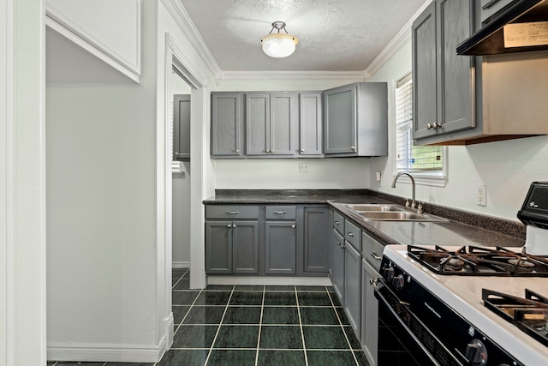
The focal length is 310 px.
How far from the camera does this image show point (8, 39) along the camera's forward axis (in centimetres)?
83

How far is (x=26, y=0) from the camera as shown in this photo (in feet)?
2.96

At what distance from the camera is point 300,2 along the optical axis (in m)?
2.23

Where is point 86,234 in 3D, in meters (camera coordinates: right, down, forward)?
(-1.24, 0.34, 2.01)

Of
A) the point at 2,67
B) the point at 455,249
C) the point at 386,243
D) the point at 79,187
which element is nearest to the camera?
the point at 2,67

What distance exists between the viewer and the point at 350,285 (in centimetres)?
228

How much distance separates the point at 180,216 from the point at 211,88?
1.65 metres

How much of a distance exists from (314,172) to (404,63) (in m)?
1.64

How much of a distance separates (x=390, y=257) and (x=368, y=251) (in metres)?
0.61

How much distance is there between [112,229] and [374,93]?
111 inches

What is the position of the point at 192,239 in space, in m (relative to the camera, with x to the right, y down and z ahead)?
(-0.88, 0.61, 3.29)

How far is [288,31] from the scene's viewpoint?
8.87 feet

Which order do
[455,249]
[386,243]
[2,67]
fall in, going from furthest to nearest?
[386,243]
[455,249]
[2,67]

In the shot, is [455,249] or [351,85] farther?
[351,85]

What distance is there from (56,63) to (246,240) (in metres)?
2.29

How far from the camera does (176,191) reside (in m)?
3.91

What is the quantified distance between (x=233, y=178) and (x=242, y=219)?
81 centimetres

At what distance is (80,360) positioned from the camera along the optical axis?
2029 millimetres

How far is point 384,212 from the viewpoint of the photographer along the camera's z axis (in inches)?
99.0

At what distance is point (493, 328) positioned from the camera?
64 cm

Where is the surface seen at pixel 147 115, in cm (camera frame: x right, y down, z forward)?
(-82, -44, 200)

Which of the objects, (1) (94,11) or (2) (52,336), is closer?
(1) (94,11)

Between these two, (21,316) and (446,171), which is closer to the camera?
(21,316)
